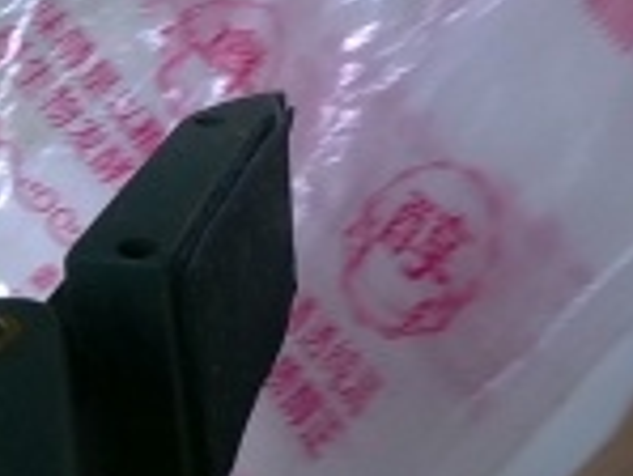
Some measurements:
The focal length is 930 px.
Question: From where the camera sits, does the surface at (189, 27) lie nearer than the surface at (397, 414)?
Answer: no

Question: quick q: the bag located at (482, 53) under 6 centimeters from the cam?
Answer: no

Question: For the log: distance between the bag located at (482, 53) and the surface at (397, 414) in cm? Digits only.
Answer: 4.0

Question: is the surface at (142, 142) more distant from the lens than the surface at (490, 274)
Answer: yes

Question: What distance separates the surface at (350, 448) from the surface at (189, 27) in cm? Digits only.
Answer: 6.1

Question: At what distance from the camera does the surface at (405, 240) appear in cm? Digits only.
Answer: 10.1

